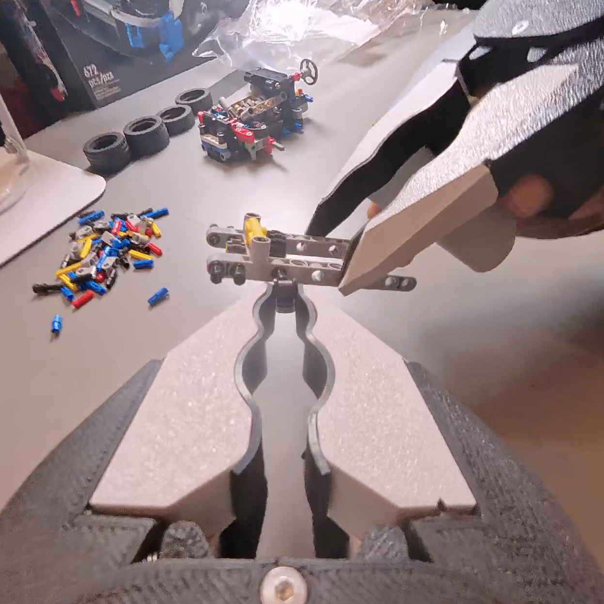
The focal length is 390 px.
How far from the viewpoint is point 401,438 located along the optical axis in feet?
0.248

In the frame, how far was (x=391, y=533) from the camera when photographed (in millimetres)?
58

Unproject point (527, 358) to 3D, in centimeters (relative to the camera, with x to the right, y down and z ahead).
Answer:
(11.8, 3.1, 21.0)

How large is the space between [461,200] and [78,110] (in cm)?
56.9

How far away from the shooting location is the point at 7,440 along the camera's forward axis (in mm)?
213

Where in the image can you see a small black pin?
(282, 290)

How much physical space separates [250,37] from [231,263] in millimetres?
466

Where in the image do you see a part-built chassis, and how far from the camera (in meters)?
(255,116), 0.381 meters

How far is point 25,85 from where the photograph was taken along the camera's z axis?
4.836ft

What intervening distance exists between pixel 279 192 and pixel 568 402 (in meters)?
0.254

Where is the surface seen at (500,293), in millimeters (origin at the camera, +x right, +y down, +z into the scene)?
(119, -4, 241)

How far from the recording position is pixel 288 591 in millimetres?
50

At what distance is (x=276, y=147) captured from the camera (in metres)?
0.360

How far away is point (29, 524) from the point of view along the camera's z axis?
0.057 m

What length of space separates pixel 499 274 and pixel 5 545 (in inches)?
10.34

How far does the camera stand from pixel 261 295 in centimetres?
12.2
